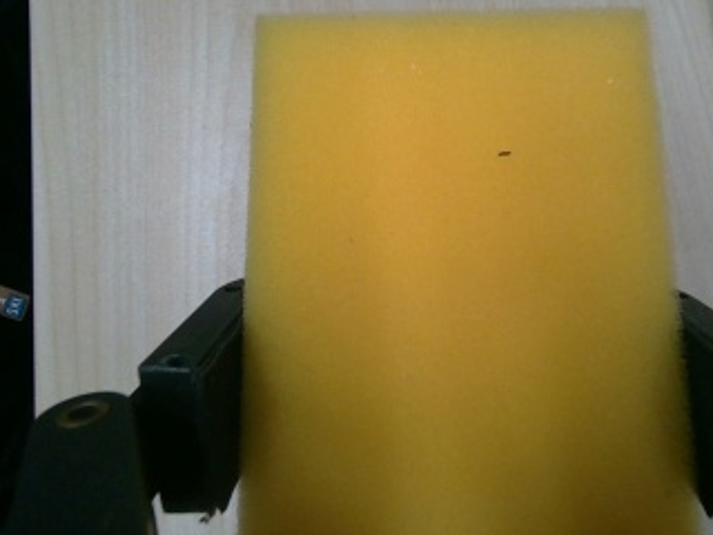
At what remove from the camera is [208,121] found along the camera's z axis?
15.7cm

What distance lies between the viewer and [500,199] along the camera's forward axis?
0.075 m

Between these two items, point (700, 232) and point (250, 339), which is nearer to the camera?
point (250, 339)

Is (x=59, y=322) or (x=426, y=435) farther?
(x=59, y=322)

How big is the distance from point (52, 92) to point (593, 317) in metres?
0.174

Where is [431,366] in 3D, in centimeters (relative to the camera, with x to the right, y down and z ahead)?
(1.1, 1.5, 7.2)

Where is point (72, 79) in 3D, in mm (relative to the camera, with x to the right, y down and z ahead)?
(-91, -61, 163)

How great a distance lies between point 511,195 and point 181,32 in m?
0.136

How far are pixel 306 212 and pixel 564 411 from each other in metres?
0.050

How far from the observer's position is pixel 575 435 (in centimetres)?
6.9

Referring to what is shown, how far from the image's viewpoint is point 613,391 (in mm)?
70

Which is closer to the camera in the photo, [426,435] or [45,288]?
[426,435]

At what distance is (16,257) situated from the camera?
26.6cm

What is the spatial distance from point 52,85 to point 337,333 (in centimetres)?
14.7

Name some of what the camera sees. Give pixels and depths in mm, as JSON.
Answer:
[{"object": "sponge", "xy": [462, 277], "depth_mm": 73}]

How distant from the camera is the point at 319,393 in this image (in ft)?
0.243

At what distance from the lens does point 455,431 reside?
7.1 cm

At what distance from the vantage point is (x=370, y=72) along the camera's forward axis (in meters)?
0.079
